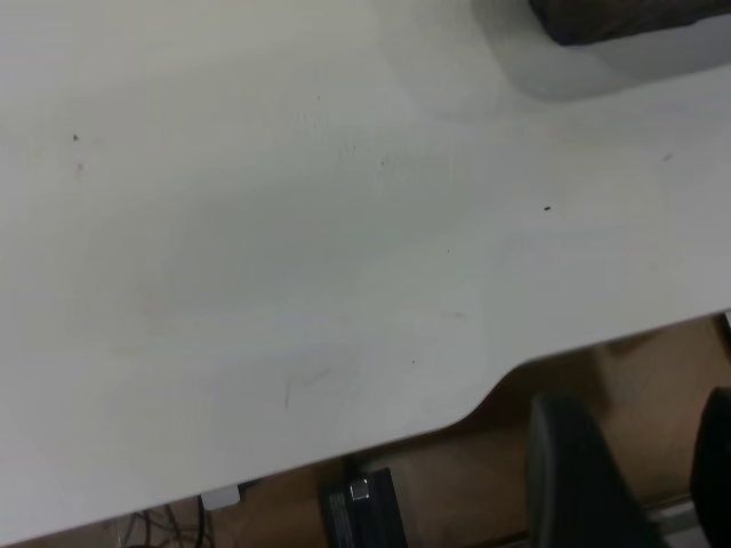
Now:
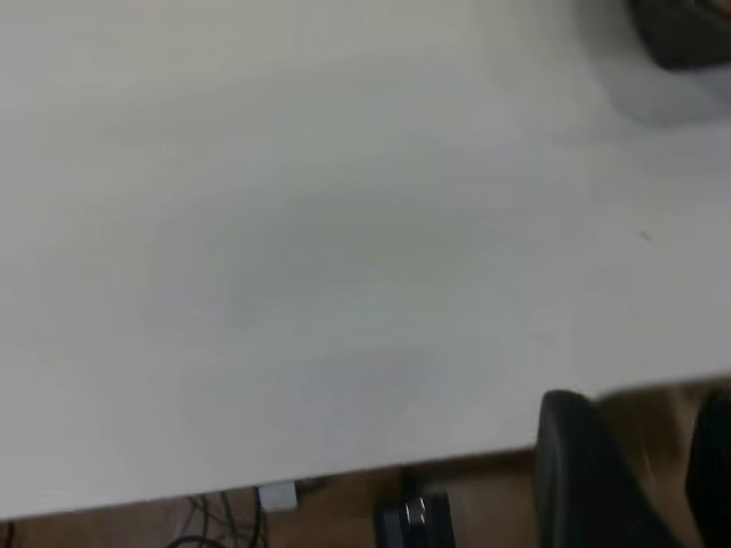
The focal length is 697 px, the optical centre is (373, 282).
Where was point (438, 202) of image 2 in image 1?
[346, 194]
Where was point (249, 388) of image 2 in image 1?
[167, 402]
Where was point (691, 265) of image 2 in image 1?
[596, 238]
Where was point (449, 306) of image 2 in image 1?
[366, 298]
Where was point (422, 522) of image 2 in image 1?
[366, 498]
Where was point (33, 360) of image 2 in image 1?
out of view
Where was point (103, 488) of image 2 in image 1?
[21, 520]
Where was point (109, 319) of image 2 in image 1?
[9, 343]
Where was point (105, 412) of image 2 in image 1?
[15, 442]
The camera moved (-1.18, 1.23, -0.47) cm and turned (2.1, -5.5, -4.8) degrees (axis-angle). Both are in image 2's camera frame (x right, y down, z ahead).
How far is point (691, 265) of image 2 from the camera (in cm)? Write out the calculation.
Match in image 1: (596, 238)
Lens distortion: small
With the camera's turn undone = (596, 238) rotated by (-2.1, 5.5, 4.8) degrees = (674, 285)
Disparity in y = 285 - 265 = 20 px
Pixels from centre = 285 - 282 = 3 px
Depth = (focal length × move down - pixels from centre × move ahead) / disparity = (697 × 1.23 - 3 × (-0.47)) / 20 = (857.31 - (-1.41)) / 20 = 858.72 / 20 = 42.9 cm
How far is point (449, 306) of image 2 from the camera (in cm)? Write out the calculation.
Match in image 1: (366, 298)
Lens distortion: small
With the camera's turn undone = (366, 298) rotated by (-2.1, 5.5, 4.8) degrees = (431, 326)
Disparity in y = 326 - 306 = 20 px
Pixels from centre = 326 - 282 = 44 px
Depth = (focal length × move down - pixels from centre × move ahead) / disparity = (697 × 1.23 - 44 × (-0.47)) / 20 = (857.31 - (-20.68)) / 20 = 877.99 / 20 = 43.9 cm
